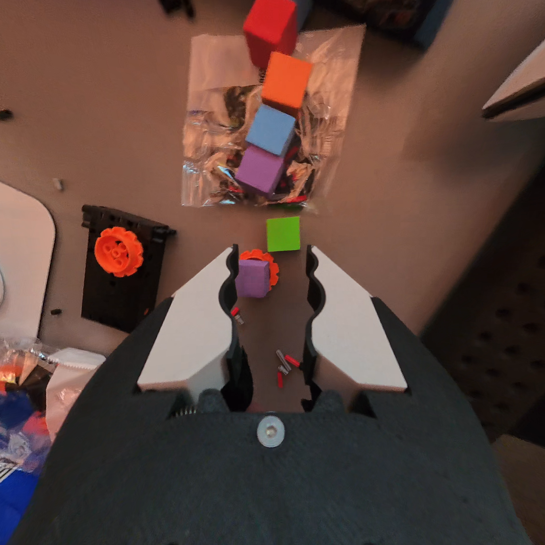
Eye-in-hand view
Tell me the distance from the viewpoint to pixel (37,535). About 0.040 m.
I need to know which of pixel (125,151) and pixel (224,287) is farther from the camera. Pixel (125,151).
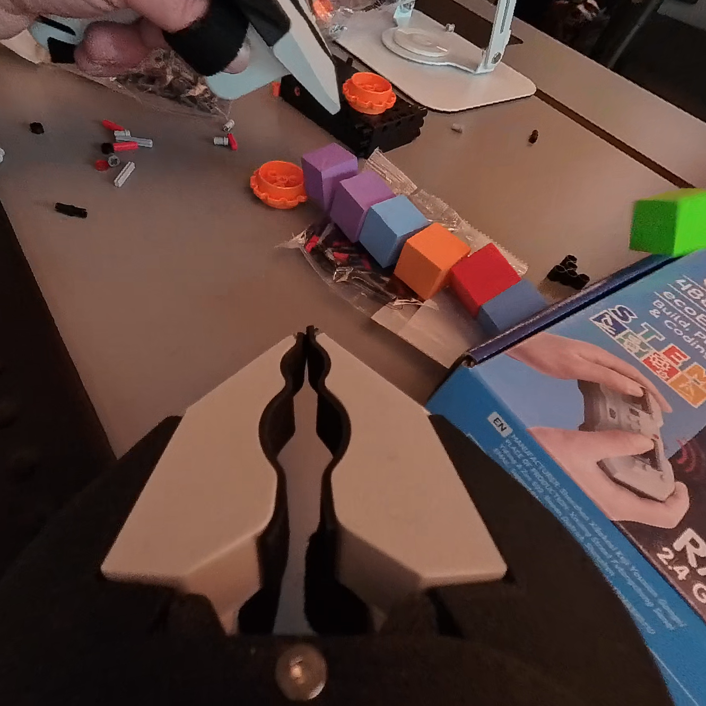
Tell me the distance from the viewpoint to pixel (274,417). About 0.096 m.
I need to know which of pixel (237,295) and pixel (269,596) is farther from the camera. Pixel (237,295).
